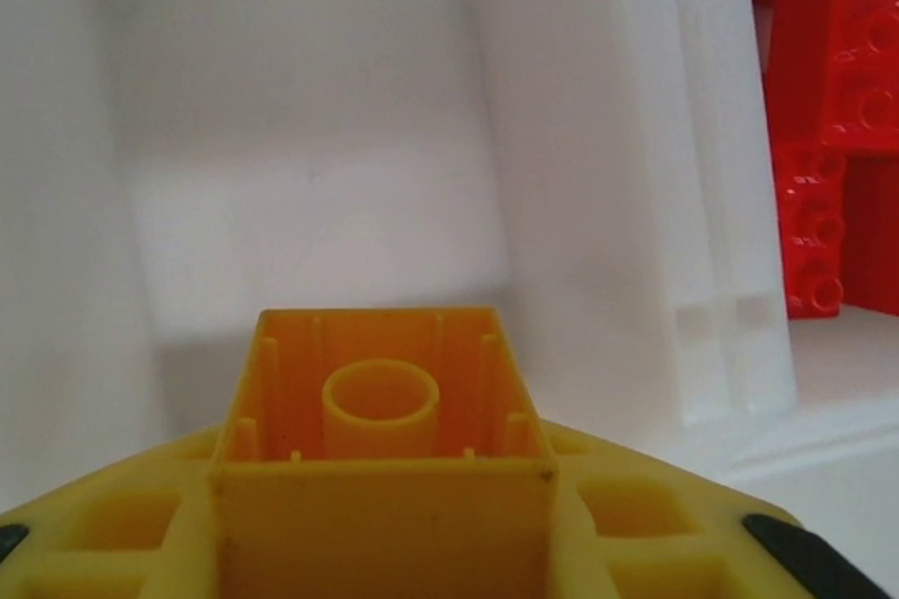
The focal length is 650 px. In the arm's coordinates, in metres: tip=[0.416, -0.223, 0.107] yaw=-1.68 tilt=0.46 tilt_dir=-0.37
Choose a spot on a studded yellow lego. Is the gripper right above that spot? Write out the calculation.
Studded yellow lego: at (467, 479)
Spot straight below the gripper: (382, 451)
Error right in the picture ~ 0.005 m
Error up in the picture ~ 0.007 m, ignoring height (the point only appears below the landing spot because of the viewpoint)
Picture right, in the arm's axes = (cos(yaw), sin(yaw)) = (cos(-1.68), sin(-1.68)) = (-0.109, -0.994)
Picture up, in the arm's axes = (-sin(yaw), cos(yaw)) = (0.994, -0.109)
Move = error right * picture right + error up * picture up = 0.005 * (-0.109, -0.994) + 0.007 * (0.994, -0.109) = (0.006, -0.006) m
Target = tip + move = (0.416, -0.223) + (0.006, -0.006) = (0.422, -0.229) m
Length of the move = sqrt(0.006**2 + (-0.006)**2) = 0.008 m
Lined up (within 0.02 m)? 0.008 < 0.02, so yes
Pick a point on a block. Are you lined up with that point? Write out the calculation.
Block: at (830, 83)
Spot straight below the gripper: (382, 451)
Error right in the picture ~ 0.112 m
Error up in the picture ~ 0.062 m
Picture right, in the arm's axes = (cos(yaw), sin(yaw)) = (cos(-1.68), sin(-1.68)) = (-0.109, -0.994)
Picture up, in the arm's axes = (-sin(yaw), cos(yaw)) = (0.994, -0.109)
Move = error right * picture right + error up * picture up = 0.112 * (-0.109, -0.994) + 0.062 * (0.994, -0.109) = (0.049, -0.118) m
Target = tip + move = (0.416, -0.223) + (0.049, -0.118) = (0.465, -0.341) m
Length of the move = sqrt(0.049**2 + (-0.118)**2) = 0.128 m
Lined up (within 0.02 m)? 0.128 >= 0.02, so no
